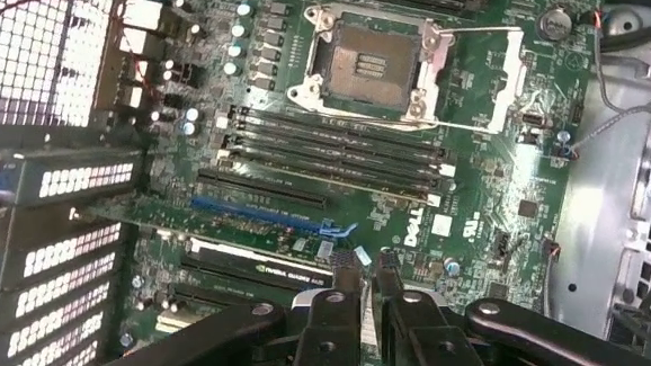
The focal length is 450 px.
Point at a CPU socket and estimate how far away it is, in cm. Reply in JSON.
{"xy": [365, 70], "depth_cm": 29.9}
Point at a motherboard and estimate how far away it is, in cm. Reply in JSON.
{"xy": [484, 194], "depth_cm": 29.5}
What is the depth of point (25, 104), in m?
0.22
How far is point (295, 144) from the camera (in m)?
0.30
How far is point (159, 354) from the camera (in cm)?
8.3
